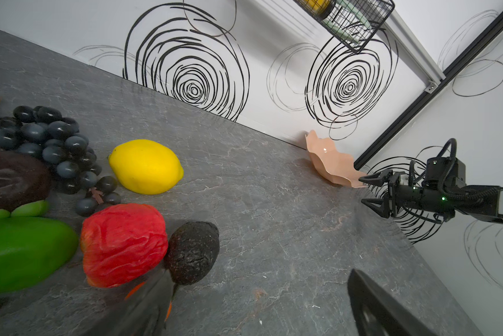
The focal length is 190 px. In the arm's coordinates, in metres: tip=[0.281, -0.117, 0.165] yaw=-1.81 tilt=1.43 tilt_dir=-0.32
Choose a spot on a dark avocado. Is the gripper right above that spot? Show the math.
Dark avocado: at (192, 252)
Going straight down, the gripper lands: below the image
Error right in the image: about -0.016 m
Error up in the image: about 0.067 m
Image right, in the arm's axes = (cos(yaw), sin(yaw)) = (cos(-1.81), sin(-1.81)) = (-0.237, -0.972)
Image up, in the arm's axes = (-sin(yaw), cos(yaw)) = (0.972, -0.237)
Move = error right * image right + error up * image up = -0.016 * (-0.237, -0.972) + 0.067 * (0.972, -0.237) = (0.069, 0.000) m
Target = tip + move = (0.281, -0.117) + (0.069, 0.000) = (0.350, -0.117) m
Distance to move = sqrt(0.069^2 + 0.000^2) = 0.069 m
Lined up (within 0.02 m)? 0.069 >= 0.02, so no
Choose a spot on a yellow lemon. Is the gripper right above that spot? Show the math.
Yellow lemon: at (146, 166)
Going straight down, the gripper lands: below the image
Error right in the image: about -0.101 m
Error up in the image: about 0.156 m
Image right, in the arm's axes = (cos(yaw), sin(yaw)) = (cos(-1.81), sin(-1.81)) = (-0.237, -0.972)
Image up, in the arm's axes = (-sin(yaw), cos(yaw)) = (0.972, -0.237)
Move = error right * image right + error up * image up = -0.101 * (-0.237, -0.972) + 0.156 * (0.972, -0.237) = (0.176, 0.061) m
Target = tip + move = (0.281, -0.117) + (0.176, 0.061) = (0.457, -0.056) m
Distance to move = sqrt(0.176^2 + 0.061^2) = 0.186 m
Lined up (within 0.02 m)? 0.186 >= 0.02, so no
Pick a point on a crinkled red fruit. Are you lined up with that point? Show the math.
Crinkled red fruit: at (123, 243)
Going straight down, the gripper lands: below the image
Error right in the image: about -0.076 m
Error up in the image: about 0.054 m
Image right, in the arm's axes = (cos(yaw), sin(yaw)) = (cos(-1.81), sin(-1.81)) = (-0.237, -0.972)
Image up, in the arm's axes = (-sin(yaw), cos(yaw)) = (0.972, -0.237)
Move = error right * image right + error up * image up = -0.076 * (-0.237, -0.972) + 0.054 * (0.972, -0.237) = (0.071, 0.061) m
Target = tip + move = (0.281, -0.117) + (0.071, 0.061) = (0.352, -0.056) m
Distance to move = sqrt(0.071^2 + 0.061^2) = 0.094 m
Lined up (within 0.02 m)? 0.094 >= 0.02, so no
